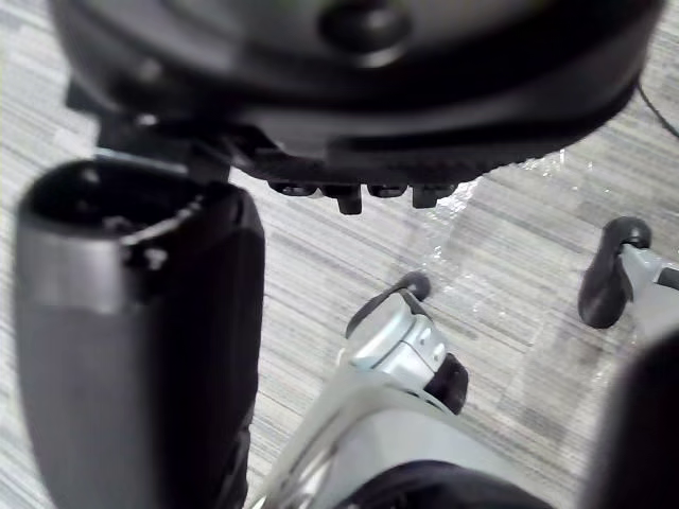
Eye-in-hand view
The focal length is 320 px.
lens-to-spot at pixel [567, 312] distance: 0.59m.
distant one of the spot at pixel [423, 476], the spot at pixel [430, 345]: The spot at pixel [430, 345].
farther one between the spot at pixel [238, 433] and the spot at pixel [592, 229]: The spot at pixel [592, 229].
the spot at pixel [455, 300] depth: 0.62m.
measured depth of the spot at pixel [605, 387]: 0.60m.
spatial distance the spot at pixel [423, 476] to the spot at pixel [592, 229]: 0.62m.
